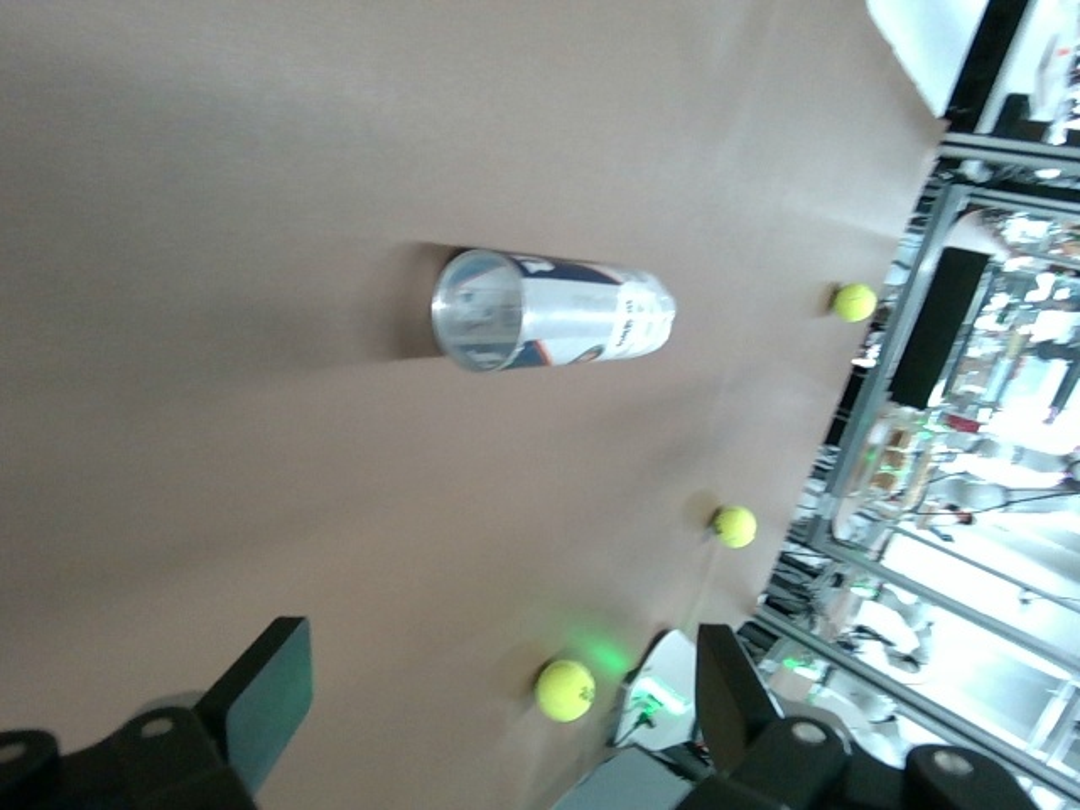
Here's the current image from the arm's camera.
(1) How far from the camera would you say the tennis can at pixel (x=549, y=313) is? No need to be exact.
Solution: 41 cm
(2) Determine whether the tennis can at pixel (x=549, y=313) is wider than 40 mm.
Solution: yes
